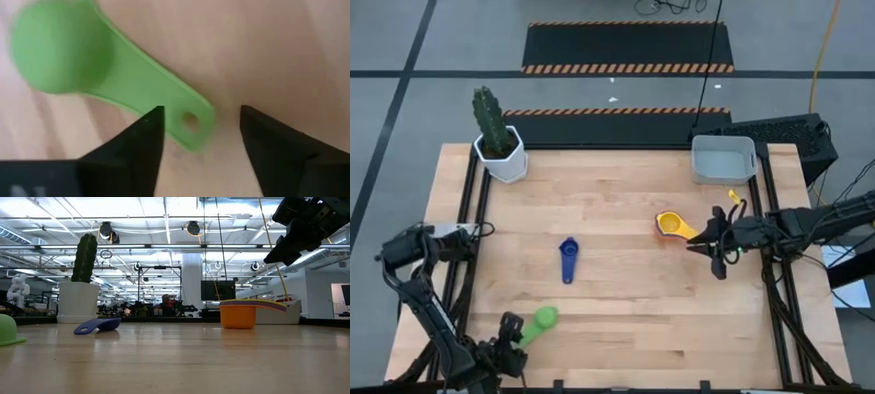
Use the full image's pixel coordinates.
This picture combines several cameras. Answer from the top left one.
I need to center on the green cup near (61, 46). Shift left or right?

left

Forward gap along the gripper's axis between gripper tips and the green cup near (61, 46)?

around 13 millimeters

